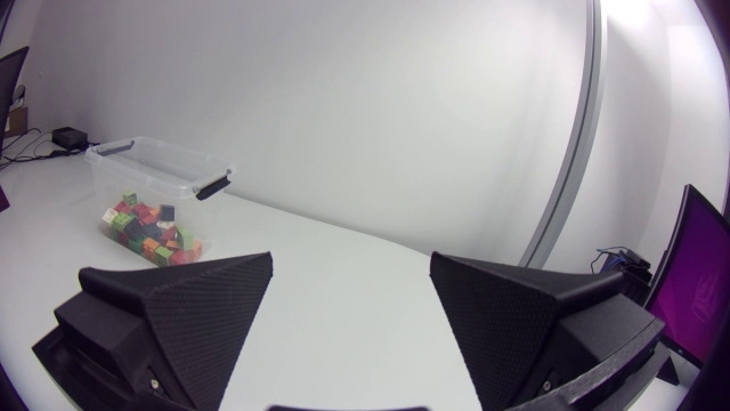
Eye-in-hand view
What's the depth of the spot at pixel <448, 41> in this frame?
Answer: In camera coordinates, the spot at pixel <448, 41> has a depth of 613 millimetres.
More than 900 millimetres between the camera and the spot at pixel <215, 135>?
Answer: No.
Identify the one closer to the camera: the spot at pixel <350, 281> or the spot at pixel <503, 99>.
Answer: Comparing how far the spot at pixel <350, 281> and the spot at pixel <503, 99> are from the camera, the nearer is the spot at pixel <350, 281>.
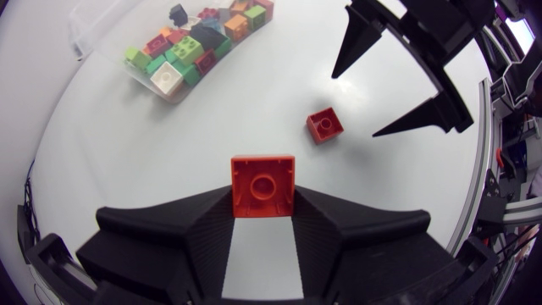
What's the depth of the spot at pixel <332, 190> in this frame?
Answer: In camera coordinates, the spot at pixel <332, 190> has a depth of 206 millimetres.
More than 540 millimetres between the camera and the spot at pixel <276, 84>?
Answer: No.
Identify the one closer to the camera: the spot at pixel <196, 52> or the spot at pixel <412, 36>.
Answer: Comparing how far the spot at pixel <196, 52> and the spot at pixel <412, 36> are from the camera, the nearer is the spot at pixel <412, 36>.
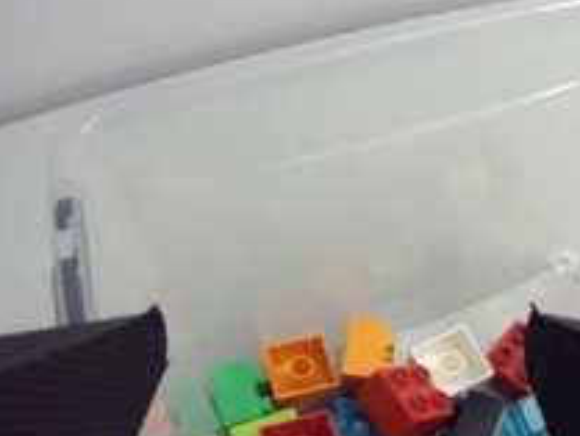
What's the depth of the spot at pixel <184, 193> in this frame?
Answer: In camera coordinates, the spot at pixel <184, 193> has a depth of 229 millimetres.
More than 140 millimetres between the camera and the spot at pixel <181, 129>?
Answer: Yes.
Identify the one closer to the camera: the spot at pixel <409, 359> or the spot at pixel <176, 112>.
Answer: Comparing how far the spot at pixel <409, 359> and the spot at pixel <176, 112> are from the camera, the nearer is the spot at pixel <176, 112>.
